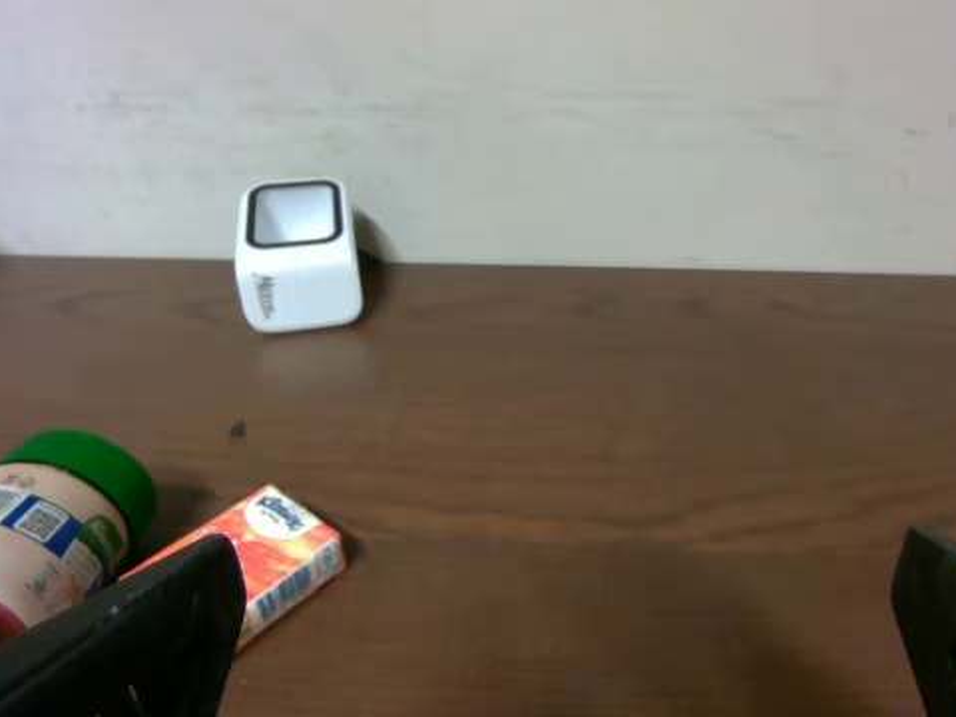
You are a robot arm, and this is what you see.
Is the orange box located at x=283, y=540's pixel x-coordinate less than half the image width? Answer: yes
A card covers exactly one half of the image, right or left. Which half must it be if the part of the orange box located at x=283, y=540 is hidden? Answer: left
